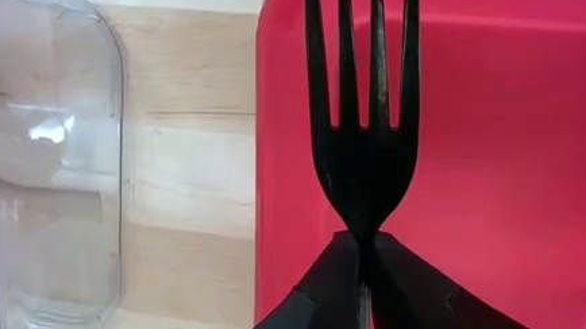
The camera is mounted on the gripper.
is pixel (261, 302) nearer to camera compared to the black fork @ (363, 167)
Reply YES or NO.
NO.

